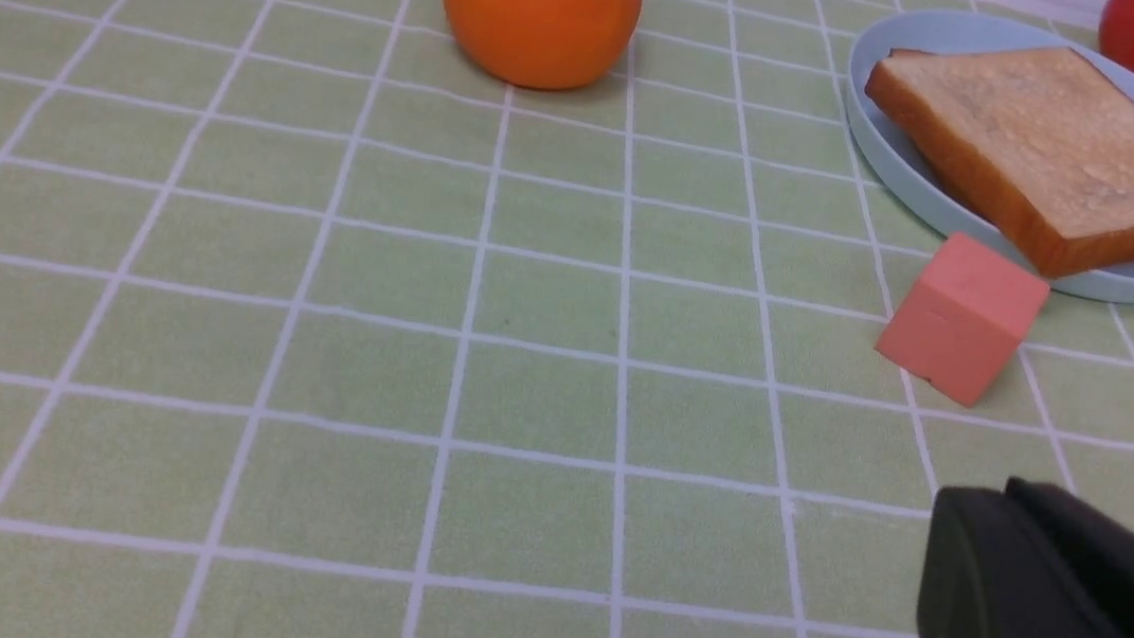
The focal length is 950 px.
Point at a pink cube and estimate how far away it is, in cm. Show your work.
Location: (960, 318)
Endpoints: (925, 379), (1004, 256)
Apparent size = √((1004 − 925)² + (379 − 256)²) = 146 px
Physical size ≈ 4.6 cm
Depth = focal length × physical size / apparent size = 950 × 4.6 / 146 = 29.9 cm
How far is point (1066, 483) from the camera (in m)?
0.294
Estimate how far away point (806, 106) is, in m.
0.410
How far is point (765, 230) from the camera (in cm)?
34.3
